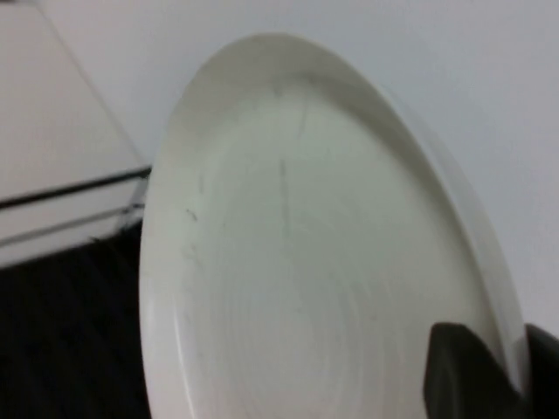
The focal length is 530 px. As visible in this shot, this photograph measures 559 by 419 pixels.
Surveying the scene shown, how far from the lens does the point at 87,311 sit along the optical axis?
0.45 m

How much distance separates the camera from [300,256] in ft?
0.64

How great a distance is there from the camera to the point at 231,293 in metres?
0.22

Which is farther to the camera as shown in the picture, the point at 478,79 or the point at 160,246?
the point at 478,79

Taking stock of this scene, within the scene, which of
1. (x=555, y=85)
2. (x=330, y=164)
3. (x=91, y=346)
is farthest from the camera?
(x=91, y=346)

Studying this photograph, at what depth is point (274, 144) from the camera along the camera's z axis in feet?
0.65

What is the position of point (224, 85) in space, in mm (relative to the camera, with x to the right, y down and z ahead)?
(-20, -51, 197)

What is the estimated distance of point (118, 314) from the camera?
0.46 metres

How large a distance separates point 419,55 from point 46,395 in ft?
1.19

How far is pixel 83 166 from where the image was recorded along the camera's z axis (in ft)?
1.68

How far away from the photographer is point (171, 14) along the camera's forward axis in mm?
505

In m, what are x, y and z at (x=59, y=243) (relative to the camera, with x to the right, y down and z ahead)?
(-0.196, 0.020, 0.479)

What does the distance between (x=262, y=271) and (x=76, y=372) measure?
27.9 cm

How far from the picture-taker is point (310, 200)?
0.624 feet

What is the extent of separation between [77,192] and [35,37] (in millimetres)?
202

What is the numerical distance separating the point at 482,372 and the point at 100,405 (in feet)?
1.26

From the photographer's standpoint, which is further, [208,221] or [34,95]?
[34,95]
